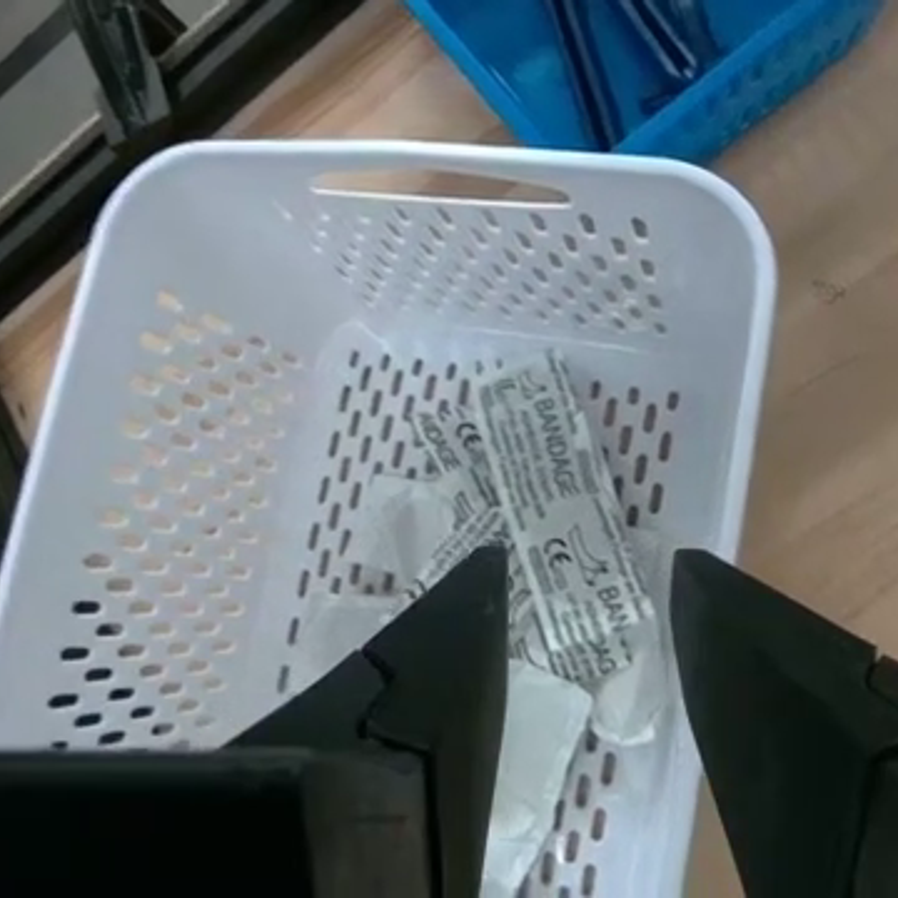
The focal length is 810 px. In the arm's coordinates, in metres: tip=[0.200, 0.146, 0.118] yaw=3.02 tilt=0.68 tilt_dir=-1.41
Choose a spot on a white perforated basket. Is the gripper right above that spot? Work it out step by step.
White perforated basket: pixel (160, 427)
Where the gripper would land: (646, 645)
Error right in the image: about -0.113 m
Error up in the image: about 0.053 m
Image right, in the arm's axes = (cos(yaw), sin(yaw)) = (cos(3.02), sin(3.02)) = (-0.993, 0.121)
Image up, in the arm's axes = (-sin(yaw), cos(yaw)) = (-0.121, -0.993)
Move = error right * image right + error up * image up = -0.113 * (-0.993, 0.121) + 0.053 * (-0.121, -0.993) = (0.106, -0.066) m
Goal = tip + move = (0.200, 0.146) + (0.106, -0.066) = (0.306, 0.080) m
Distance to move = sqrt(0.106^2 + (-0.066)^2) = 0.125 m
Lined up (within 0.02 m)? 0.125 >= 0.02, so no
